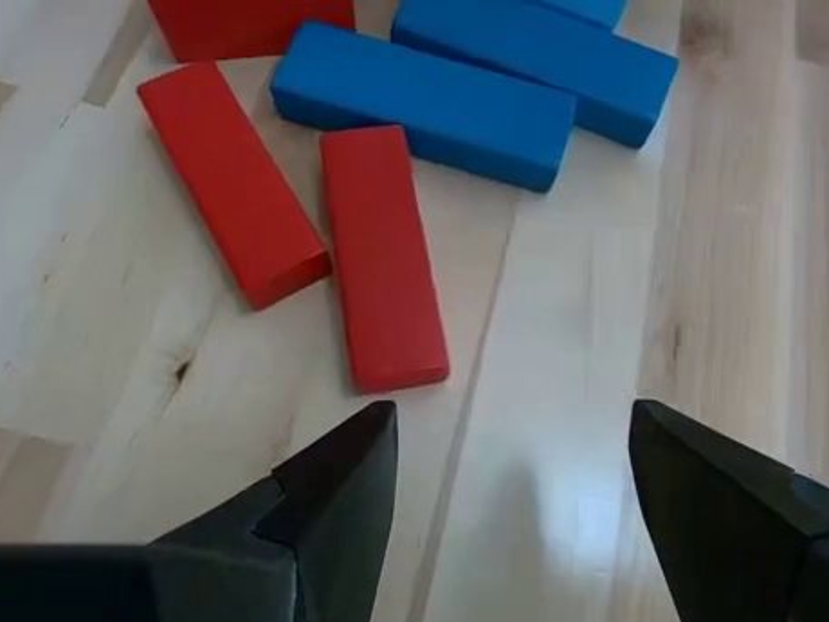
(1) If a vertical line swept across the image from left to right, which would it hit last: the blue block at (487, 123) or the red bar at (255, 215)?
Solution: The blue block.
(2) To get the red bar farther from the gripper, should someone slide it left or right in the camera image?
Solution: Left.
